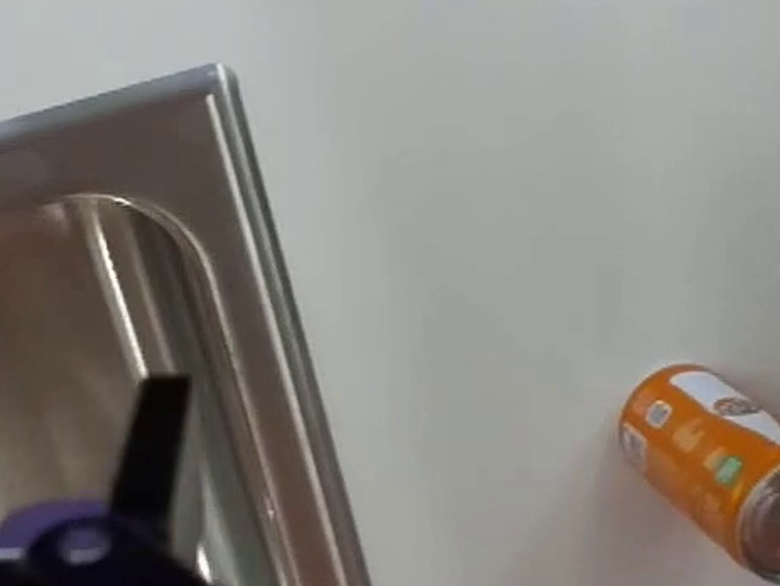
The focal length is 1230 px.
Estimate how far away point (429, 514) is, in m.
0.561
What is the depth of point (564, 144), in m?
0.522
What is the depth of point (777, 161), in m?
0.543
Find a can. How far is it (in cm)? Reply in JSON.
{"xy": [725, 458], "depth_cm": 48.8}
